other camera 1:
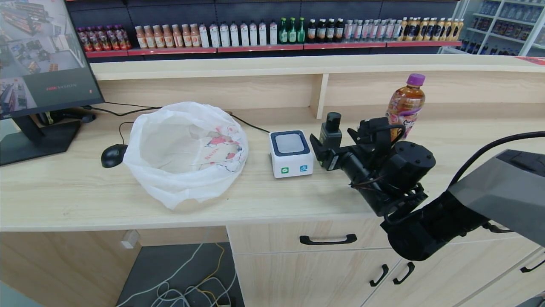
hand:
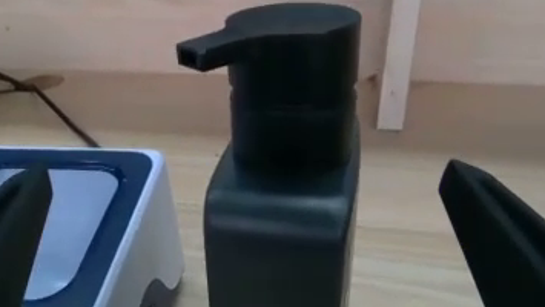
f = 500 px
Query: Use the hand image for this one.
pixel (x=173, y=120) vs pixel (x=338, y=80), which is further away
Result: pixel (x=173, y=120)
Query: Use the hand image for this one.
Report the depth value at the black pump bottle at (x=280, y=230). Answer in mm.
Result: about 110 mm
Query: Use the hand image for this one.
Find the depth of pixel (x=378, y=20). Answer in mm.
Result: about 442 mm
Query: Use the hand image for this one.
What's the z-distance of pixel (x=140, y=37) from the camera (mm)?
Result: about 490 mm
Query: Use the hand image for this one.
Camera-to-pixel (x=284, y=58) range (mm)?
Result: about 105 mm
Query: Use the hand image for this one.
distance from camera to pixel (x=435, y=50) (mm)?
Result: about 451 mm
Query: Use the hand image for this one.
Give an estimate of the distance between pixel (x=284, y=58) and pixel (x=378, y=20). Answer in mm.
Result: about 358 mm
